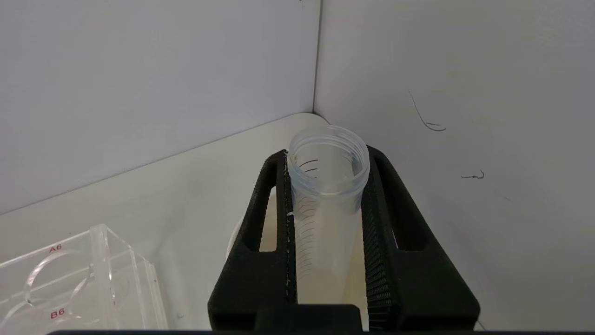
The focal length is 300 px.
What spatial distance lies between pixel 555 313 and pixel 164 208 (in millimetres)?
274

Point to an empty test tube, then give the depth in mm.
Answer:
(327,186), 107 mm

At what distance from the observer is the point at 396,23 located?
0.592 feet

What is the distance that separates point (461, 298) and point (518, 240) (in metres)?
0.12

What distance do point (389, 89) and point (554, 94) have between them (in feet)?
0.34

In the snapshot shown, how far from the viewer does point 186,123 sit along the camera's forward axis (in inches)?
10.69

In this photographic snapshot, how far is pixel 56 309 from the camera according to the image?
0.17 meters

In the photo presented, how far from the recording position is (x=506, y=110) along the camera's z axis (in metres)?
0.14

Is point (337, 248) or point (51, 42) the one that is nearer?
point (337, 248)

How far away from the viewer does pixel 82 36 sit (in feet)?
0.61

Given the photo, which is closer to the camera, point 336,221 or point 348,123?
point 336,221

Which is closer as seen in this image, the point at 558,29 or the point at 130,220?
the point at 558,29

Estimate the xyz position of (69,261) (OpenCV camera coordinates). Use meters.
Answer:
(-0.134, 0.052, 0.175)

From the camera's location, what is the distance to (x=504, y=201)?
0.16 metres

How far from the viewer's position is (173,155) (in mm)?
294

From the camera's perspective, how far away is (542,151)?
0.13 metres

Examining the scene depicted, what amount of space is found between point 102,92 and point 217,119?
0.09m

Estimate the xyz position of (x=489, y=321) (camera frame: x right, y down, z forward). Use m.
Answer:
(0.130, 0.103, 0.205)
